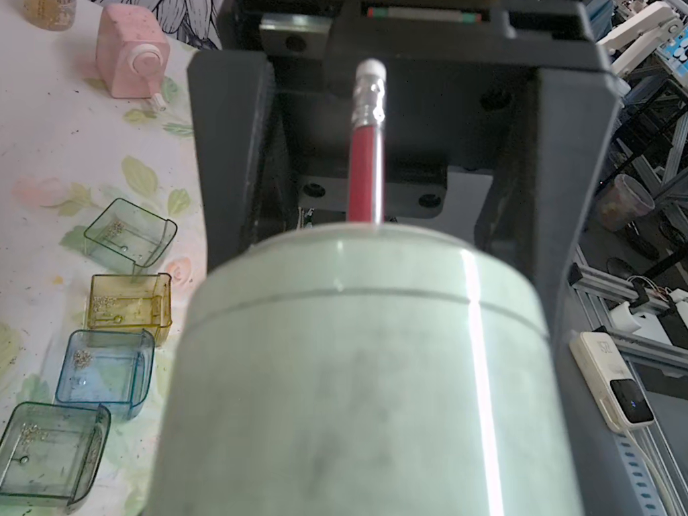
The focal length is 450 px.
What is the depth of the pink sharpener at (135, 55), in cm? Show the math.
Real size ~ 8.2 cm
Edges: (96, 51), (167, 59)
Size in pixels = sqrt((167 - 96)**2 + (59 - 51)**2) = 71 px
Distance = focal length * real size / size in pixels = 450 * 8.2 / 71 = 52.0 cm
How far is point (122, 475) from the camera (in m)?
0.318
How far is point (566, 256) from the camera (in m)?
0.098
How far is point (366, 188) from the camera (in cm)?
8.7
